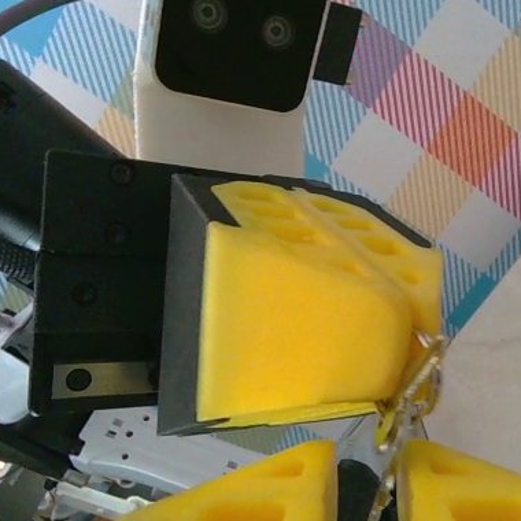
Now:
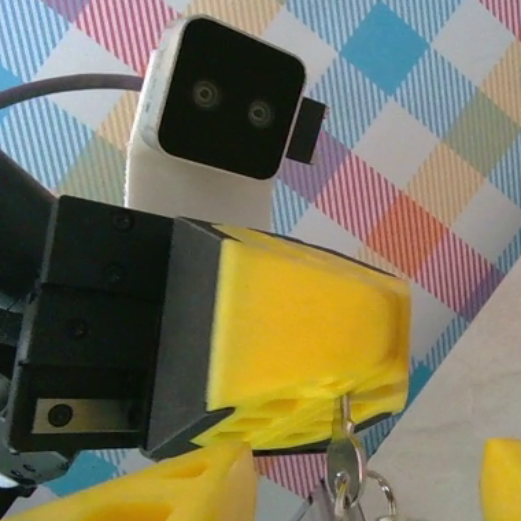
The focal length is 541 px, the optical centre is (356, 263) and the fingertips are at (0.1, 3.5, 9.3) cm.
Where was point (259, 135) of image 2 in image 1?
[278, 57]
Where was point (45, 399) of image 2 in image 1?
[62, 365]
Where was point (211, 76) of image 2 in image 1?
out of view
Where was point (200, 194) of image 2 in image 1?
[219, 128]
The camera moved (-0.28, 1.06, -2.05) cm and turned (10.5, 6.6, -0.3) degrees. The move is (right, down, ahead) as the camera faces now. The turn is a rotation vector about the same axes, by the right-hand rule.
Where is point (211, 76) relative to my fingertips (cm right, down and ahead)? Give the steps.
Match in image 1: out of view, so can't triangulate
Depth by eye ~ 15.7 cm
Right of the camera = (x - centre x) * depth / focal length = (211 - 356) * 15.7 / 541 = -4.2 cm
Down from the camera = (y - centre y) * depth / focal length = (76 - 263) * 15.7 / 541 = -5.4 cm
From the fingertips = (right, down, depth) - fingertips = (-4.2, -5.4, 15.7) - (0.1, 3.5, 9.3) = (-4.3, -8.9, 6.4) cm
Between the fingers? no
